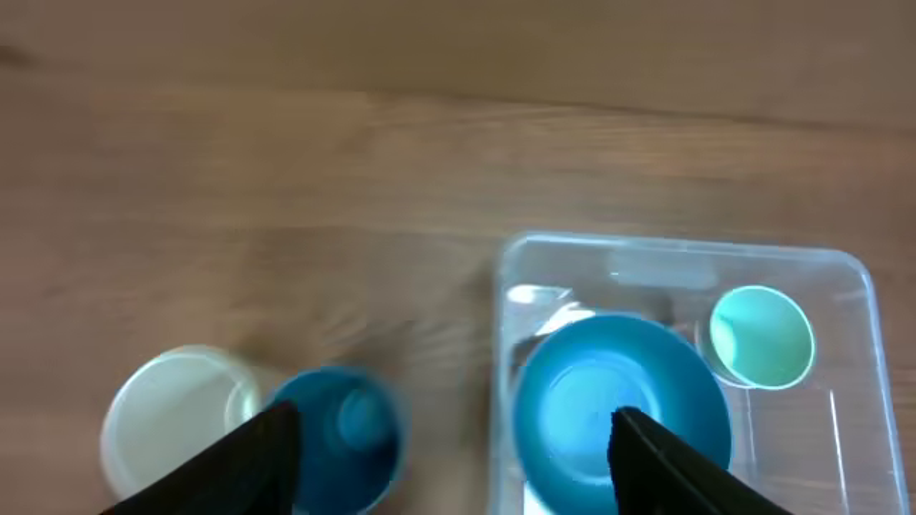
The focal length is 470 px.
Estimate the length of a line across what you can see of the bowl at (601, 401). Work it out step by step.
Actual size ~ 16.4 cm
Edge pixels: (516, 450), (709, 370)
Apparent size = sqrt((709 - 516)**2 + (450 - 370)**2) = 209 px
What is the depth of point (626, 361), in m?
0.416
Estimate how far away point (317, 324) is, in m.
0.461
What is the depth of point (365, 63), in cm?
53.3
